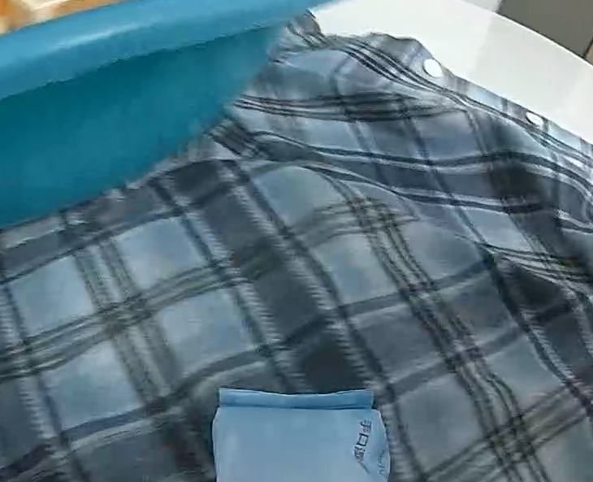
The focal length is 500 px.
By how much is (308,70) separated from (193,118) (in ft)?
0.37

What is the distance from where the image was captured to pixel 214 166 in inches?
8.05

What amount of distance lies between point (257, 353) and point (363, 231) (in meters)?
0.07

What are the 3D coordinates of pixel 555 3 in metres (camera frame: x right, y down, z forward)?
(0.869, -0.900, 1.454)

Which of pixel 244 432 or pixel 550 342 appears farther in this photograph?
pixel 550 342

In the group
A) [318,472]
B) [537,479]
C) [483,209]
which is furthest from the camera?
[483,209]

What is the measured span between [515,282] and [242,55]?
0.14 meters

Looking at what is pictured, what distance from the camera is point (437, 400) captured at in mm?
154

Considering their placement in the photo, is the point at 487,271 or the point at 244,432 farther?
the point at 487,271

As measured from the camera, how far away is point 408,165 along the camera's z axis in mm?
246

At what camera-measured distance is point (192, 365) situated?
15.0 centimetres

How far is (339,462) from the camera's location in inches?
4.05

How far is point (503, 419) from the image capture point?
0.15 metres

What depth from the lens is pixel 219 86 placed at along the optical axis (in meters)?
0.19

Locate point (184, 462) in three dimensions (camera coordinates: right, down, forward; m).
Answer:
(-0.033, 0.062, 0.131)

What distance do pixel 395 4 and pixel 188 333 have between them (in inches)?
15.24

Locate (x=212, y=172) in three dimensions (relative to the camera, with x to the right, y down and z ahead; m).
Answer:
(-0.034, -0.029, 0.203)

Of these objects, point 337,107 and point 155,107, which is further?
point 337,107

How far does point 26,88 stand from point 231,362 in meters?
0.10

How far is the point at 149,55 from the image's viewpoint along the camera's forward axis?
0.13m

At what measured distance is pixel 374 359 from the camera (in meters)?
0.16

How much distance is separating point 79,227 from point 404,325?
0.13m

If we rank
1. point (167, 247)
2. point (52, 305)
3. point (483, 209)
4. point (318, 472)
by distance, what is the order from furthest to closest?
point (483, 209) > point (167, 247) > point (52, 305) > point (318, 472)
